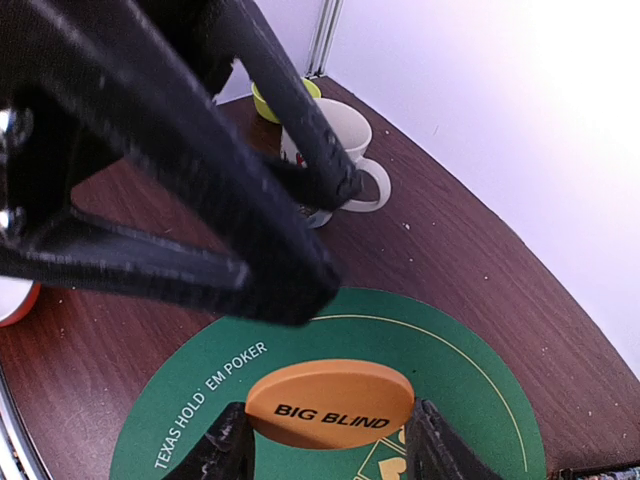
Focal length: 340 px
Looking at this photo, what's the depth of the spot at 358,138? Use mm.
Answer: roughly 358 mm
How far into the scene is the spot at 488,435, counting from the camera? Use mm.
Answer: roughly 313 mm
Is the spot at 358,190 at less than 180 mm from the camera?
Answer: yes
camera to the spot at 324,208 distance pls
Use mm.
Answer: roughly 114 mm
